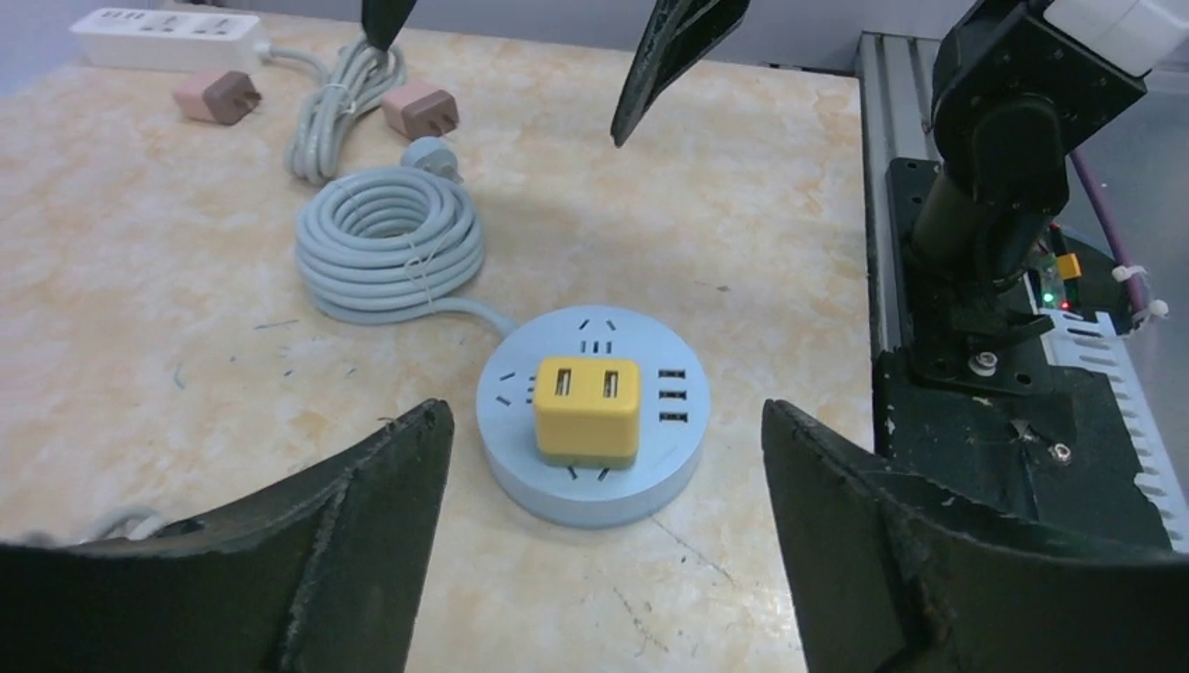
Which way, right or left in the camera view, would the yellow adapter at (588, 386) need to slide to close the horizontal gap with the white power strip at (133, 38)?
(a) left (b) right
a

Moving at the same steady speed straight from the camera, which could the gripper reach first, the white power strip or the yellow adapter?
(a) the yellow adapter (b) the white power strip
a

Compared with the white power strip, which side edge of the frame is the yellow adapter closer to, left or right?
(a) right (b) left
a

